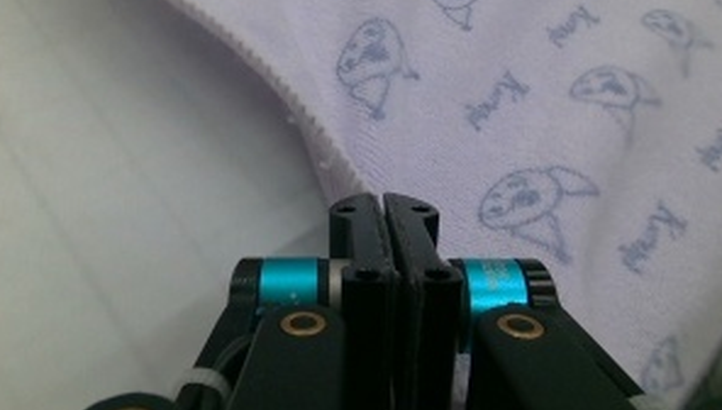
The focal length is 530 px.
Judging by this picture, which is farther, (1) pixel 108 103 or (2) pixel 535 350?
(1) pixel 108 103

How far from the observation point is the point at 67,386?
88mm

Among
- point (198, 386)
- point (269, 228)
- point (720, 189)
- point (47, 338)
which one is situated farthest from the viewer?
point (720, 189)

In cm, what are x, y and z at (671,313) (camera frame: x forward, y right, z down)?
(11.8, 6.7, 2.4)

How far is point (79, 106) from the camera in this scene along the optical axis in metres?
0.118

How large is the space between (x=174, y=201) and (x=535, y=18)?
0.440ft

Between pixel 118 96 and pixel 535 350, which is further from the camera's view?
pixel 118 96

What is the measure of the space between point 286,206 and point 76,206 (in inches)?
1.73

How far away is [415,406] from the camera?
0.252ft

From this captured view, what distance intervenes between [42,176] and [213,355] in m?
0.065

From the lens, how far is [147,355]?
0.095 m

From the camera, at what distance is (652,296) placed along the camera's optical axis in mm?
119

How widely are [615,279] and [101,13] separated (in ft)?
0.464

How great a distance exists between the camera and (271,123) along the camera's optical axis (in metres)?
0.126

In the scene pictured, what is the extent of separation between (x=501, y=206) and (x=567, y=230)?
0.016 meters

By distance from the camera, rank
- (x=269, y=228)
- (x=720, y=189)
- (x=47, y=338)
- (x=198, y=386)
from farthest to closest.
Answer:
(x=720, y=189) > (x=269, y=228) > (x=47, y=338) > (x=198, y=386)

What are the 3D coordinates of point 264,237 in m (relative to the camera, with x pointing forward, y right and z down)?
(0.114, -0.021, 0.007)

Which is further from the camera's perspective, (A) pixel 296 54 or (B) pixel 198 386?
(A) pixel 296 54

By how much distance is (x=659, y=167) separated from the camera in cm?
15.7

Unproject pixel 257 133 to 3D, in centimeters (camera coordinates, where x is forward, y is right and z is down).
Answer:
(12.8, -2.5, -1.7)

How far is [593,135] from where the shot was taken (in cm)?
15.1

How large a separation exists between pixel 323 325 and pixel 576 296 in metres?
0.065

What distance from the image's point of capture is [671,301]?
0.120m
